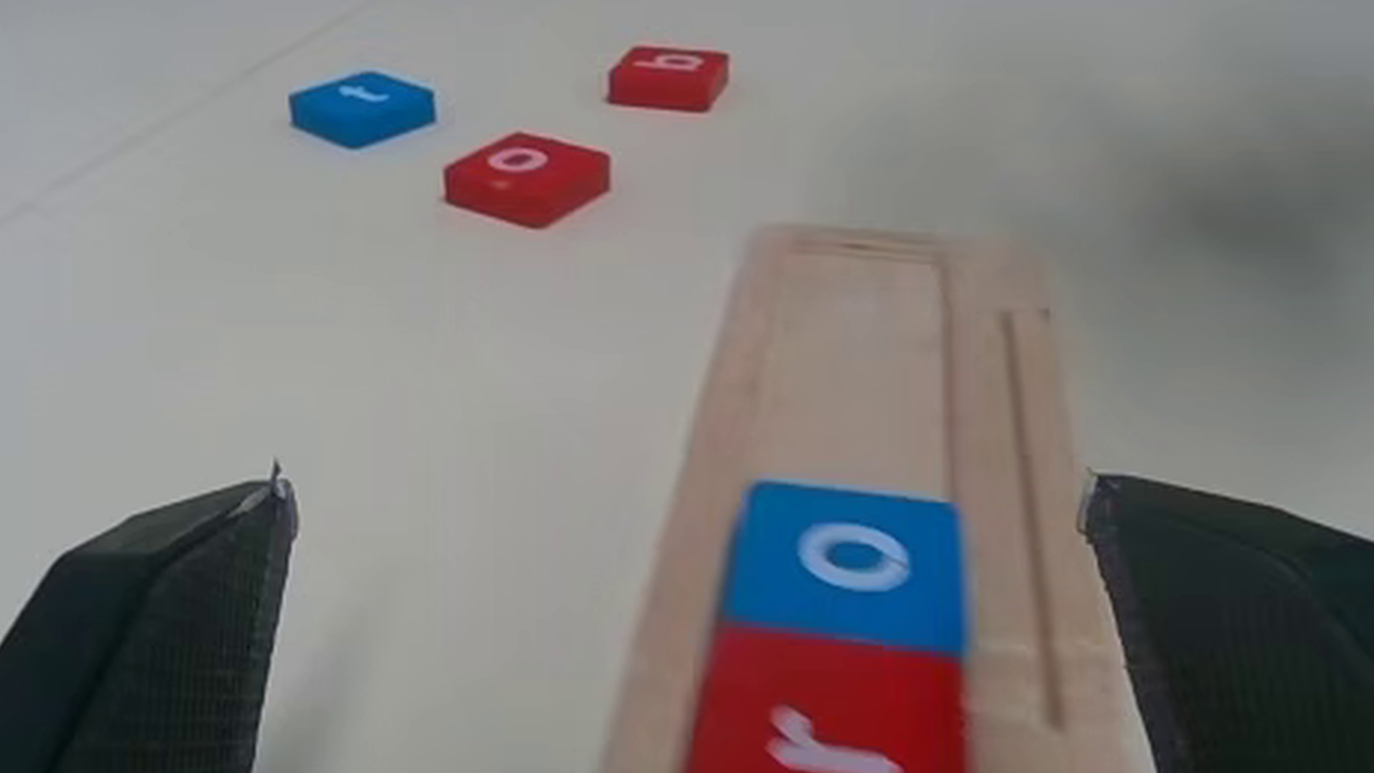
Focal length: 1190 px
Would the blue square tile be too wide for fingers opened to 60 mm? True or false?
false

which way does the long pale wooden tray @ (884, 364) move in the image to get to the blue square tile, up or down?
down

